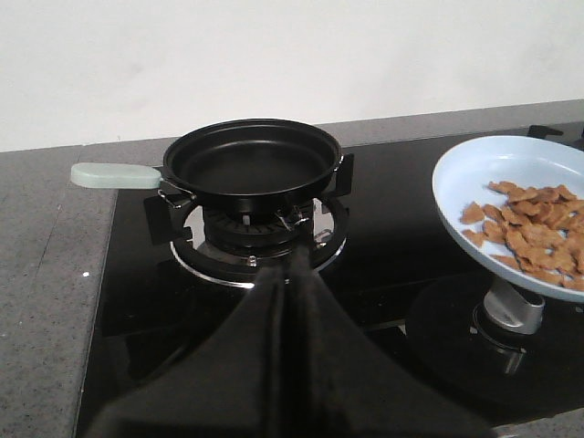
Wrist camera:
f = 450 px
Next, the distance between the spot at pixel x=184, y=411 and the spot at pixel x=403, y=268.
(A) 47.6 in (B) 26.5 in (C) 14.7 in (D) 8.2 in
(C) 14.7 in
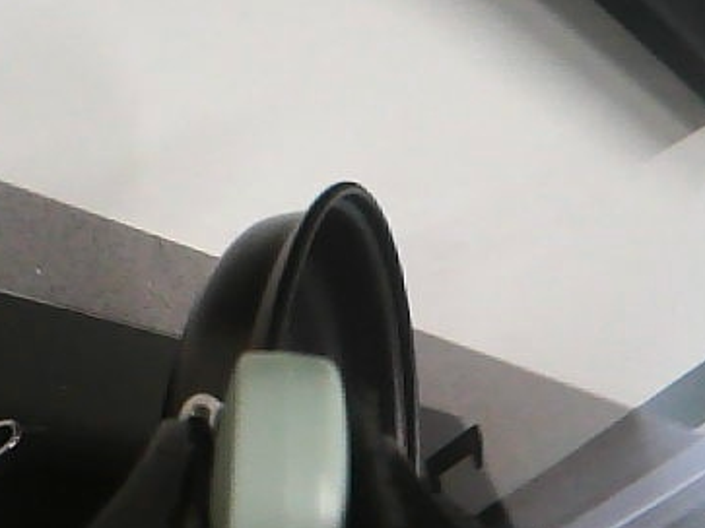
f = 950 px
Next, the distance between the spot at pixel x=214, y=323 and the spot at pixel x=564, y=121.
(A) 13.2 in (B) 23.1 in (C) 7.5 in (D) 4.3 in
(B) 23.1 in
